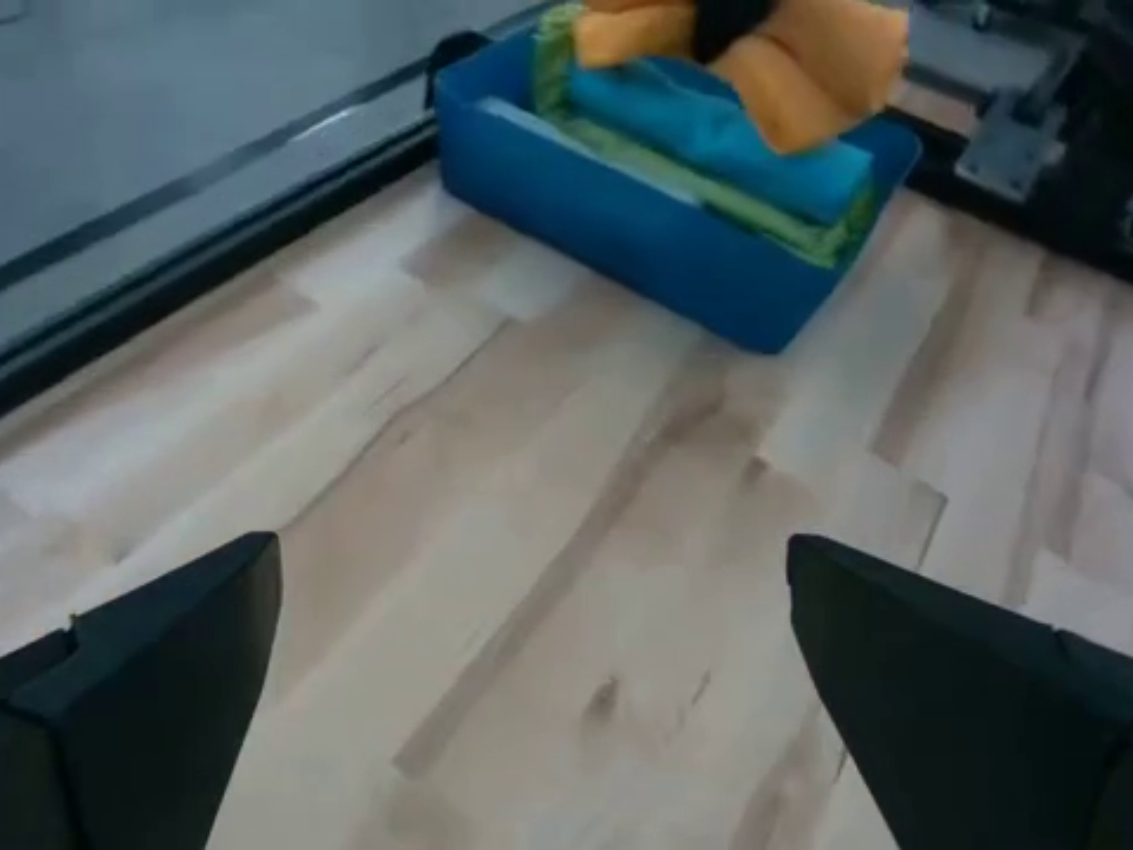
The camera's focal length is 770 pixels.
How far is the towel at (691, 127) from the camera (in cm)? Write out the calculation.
Real span ≈ 19.2 cm
Endpoints: (569, 78), (858, 194)
Apparent span = √((858 − 569)² + (194 − 78)²) = 311 px
Distance = focal length × real span ÷ apparent span = 770 × 19.2 ÷ 311 = 47.5 cm
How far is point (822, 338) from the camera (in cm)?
44.0
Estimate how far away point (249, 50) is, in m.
2.303
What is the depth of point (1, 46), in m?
2.167
